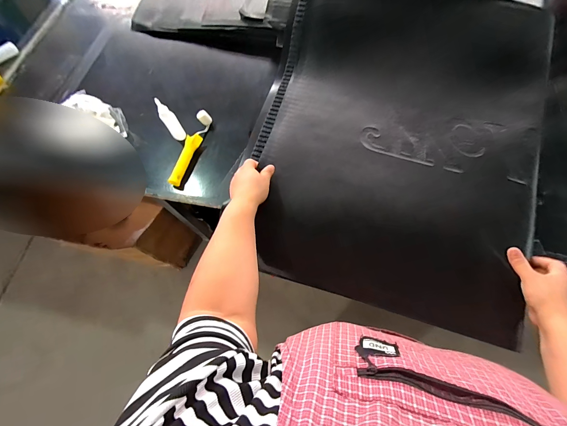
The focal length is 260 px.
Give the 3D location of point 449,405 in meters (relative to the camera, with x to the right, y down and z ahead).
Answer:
(0.130, 0.151, 0.204)

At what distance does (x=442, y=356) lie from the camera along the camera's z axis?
275 mm

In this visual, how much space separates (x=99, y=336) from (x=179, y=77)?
135.6 centimetres

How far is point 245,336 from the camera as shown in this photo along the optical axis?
32.2 centimetres

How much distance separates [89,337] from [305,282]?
1356mm

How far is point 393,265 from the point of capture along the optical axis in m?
0.535

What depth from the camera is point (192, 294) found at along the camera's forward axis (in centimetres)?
36.6

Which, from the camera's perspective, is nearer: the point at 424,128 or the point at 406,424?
the point at 406,424

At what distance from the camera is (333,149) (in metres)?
0.593

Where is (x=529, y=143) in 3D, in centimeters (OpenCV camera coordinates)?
(53.5, -15.2, 56.3)

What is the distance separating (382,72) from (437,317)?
22.28 inches

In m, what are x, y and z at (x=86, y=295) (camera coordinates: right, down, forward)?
(-1.041, 0.434, 1.380)

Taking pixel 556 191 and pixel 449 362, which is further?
pixel 556 191

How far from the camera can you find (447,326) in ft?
1.575

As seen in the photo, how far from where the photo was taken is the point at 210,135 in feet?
2.187

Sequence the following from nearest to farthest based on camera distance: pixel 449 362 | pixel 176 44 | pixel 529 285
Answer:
pixel 449 362
pixel 529 285
pixel 176 44

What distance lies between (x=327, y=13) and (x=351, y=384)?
818 millimetres

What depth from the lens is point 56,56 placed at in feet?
2.573

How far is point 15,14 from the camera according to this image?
983 millimetres

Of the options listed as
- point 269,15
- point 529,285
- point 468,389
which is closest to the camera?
point 468,389

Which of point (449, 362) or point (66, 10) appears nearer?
point (449, 362)

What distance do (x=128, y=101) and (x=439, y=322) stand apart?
0.889 metres

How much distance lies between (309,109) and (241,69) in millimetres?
262
